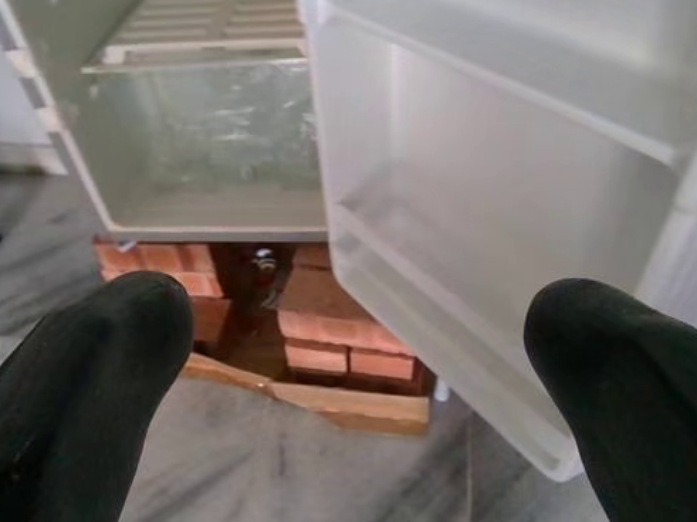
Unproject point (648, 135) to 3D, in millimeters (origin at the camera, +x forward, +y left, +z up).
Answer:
(319, -162, 68)

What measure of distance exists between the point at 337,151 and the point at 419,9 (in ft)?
0.568

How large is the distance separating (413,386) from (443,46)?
56.1cm

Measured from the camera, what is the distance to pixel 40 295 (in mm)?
1115

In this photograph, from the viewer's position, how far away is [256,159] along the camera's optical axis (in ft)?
2.883

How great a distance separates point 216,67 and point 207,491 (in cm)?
59.9

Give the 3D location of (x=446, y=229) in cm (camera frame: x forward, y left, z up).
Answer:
(58.5, -9.8, 3.2)

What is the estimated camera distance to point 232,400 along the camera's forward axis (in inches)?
36.76

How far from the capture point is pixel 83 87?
0.768 m

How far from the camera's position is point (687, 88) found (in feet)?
1.066

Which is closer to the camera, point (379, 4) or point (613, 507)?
point (613, 507)

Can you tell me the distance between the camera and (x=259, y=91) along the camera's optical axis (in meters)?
0.788

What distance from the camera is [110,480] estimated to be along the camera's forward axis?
2.85 inches

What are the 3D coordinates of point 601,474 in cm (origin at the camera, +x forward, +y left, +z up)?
(8.4, -3.6, -3.1)

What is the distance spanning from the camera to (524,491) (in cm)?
81.4

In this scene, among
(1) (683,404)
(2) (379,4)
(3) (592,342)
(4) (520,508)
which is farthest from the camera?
(4) (520,508)

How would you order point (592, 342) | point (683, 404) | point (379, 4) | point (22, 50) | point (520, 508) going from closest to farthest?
1. point (683, 404)
2. point (592, 342)
3. point (379, 4)
4. point (22, 50)
5. point (520, 508)

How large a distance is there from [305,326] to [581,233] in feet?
1.502

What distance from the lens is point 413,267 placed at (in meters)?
0.584

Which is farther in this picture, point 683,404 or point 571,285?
point 571,285

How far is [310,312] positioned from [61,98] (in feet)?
1.414

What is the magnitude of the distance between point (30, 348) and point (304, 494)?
32.49 inches

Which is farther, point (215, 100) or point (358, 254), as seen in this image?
point (215, 100)
